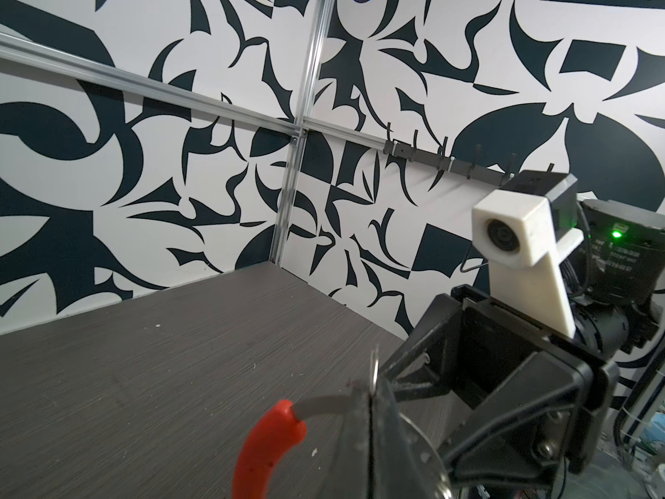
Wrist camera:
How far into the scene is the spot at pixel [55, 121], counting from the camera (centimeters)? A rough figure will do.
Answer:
I'd say 50 centimeters.
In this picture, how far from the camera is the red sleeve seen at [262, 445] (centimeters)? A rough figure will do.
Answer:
Estimated at 12 centimeters.
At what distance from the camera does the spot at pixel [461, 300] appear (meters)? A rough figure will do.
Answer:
It's 0.20 meters away.
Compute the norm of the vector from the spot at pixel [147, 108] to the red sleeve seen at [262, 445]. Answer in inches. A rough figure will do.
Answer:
About 26 inches apart.
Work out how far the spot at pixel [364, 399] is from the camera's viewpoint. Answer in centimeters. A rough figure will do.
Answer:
I'd estimate 8 centimeters.
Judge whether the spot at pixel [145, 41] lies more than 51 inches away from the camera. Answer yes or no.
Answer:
no
